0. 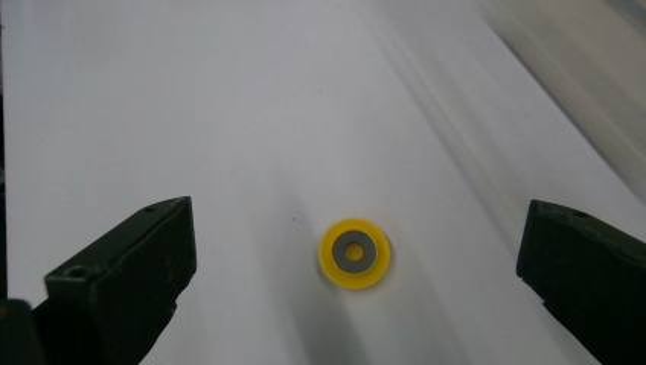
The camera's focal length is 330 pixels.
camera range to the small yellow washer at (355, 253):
0.141m.
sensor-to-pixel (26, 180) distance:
0.175m.
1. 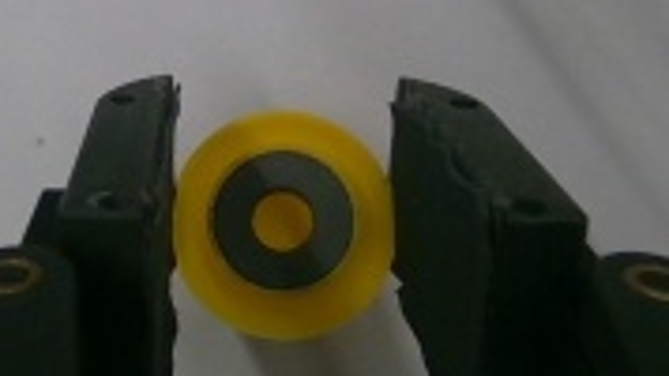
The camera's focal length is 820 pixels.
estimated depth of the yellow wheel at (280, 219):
0.091m.
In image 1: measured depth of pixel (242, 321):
0.090m.
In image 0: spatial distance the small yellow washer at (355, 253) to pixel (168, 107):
0.132m.
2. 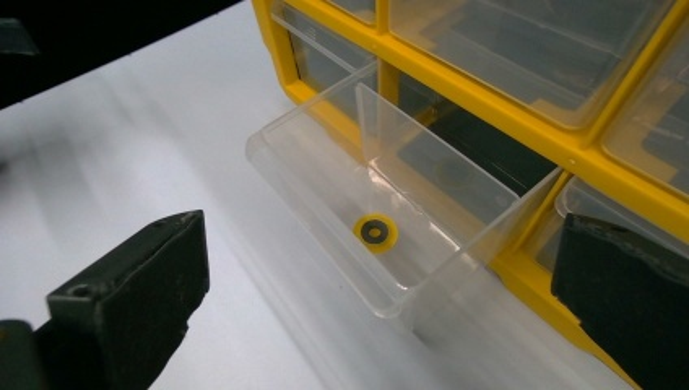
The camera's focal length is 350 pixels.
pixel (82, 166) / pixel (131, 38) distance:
0.223m.
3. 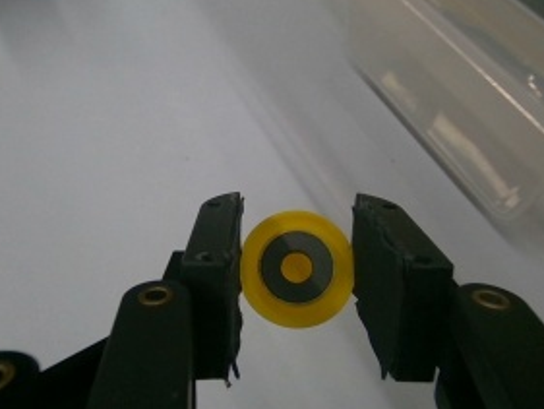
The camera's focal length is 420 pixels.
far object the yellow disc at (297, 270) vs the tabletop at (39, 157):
The tabletop.
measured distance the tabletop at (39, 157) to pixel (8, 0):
0.147m.
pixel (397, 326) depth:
0.073m.
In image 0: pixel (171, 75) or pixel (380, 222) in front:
Pixel (380, 222).
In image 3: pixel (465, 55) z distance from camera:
0.126m.
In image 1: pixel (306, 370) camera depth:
0.126m.
